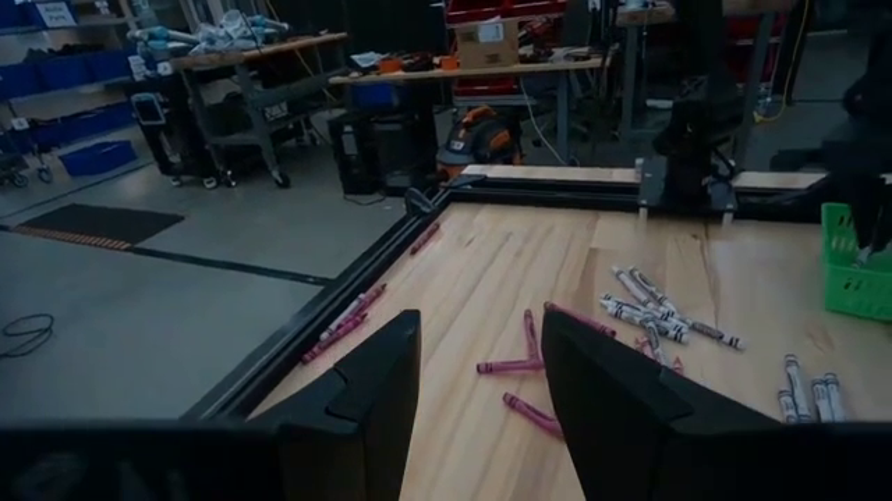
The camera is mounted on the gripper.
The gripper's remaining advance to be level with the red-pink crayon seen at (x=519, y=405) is 8.5 in.
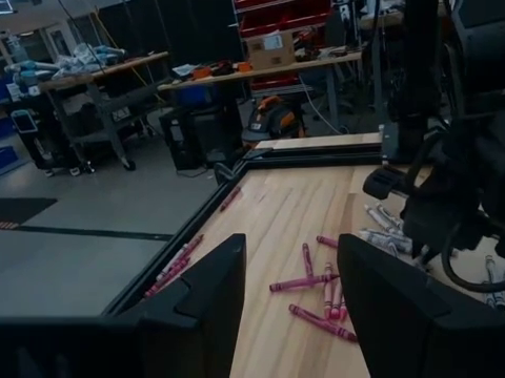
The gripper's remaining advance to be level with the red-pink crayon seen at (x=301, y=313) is 8.9 in.
